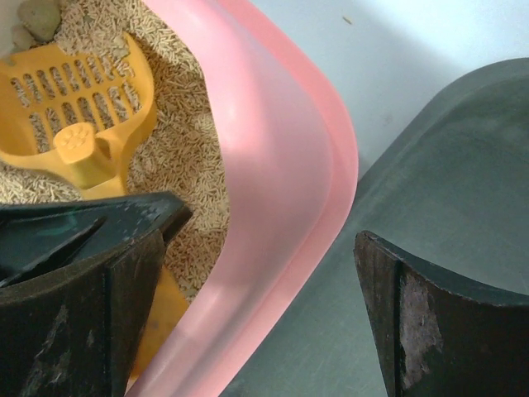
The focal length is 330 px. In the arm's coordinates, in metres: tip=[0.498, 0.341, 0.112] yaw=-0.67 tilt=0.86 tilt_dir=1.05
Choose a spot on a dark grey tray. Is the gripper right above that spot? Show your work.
Dark grey tray: pixel (445, 194)
Spot straight below the gripper: (289, 213)
Error right in the picture ≈ 0.111 m
Error up in the picture ≈ 0.015 m
Picture right, in the arm's axes = (cos(yaw), sin(yaw)) = (cos(-0.67), sin(-0.67)) = (0.784, -0.621)
Picture up, in the arm's axes = (-sin(yaw), cos(yaw)) = (0.621, 0.784)
Move = error right · picture right + error up · picture up = 0.111 · (0.784, -0.621) + 0.015 · (0.621, 0.784) = (0.096, -0.057) m
Goal = tip + move = (0.498, 0.341) + (0.096, -0.057) = (0.594, 0.284) m
Length of the move = √(0.096² + (-0.057)²) = 0.112 m
Lined up (within 0.02 m)? 0.112 ≥ 0.02, so no
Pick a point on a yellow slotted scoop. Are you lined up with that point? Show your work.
Yellow slotted scoop: pixel (76, 116)
Spot straight below the gripper: (289, 213)
Error right in the picture ≈ -0.161 m
Error up in the picture ≈ 0.073 m
Picture right, in the arm's axes = (cos(yaw), sin(yaw)) = (cos(-0.67), sin(-0.67)) = (0.784, -0.621)
Picture up, in the arm's axes = (-sin(yaw), cos(yaw)) = (0.621, 0.784)
Move = error right · picture right + error up · picture up = -0.161 · (0.784, -0.621) + 0.073 · (0.621, 0.784) = (-0.081, 0.157) m
Goal = tip + move = (0.498, 0.341) + (-0.081, 0.157) = (0.417, 0.498) m
Length of the move = √((-0.081)² + 0.157²) = 0.177 m
Lined up (within 0.02 m)? 0.177 ≥ 0.02, so no
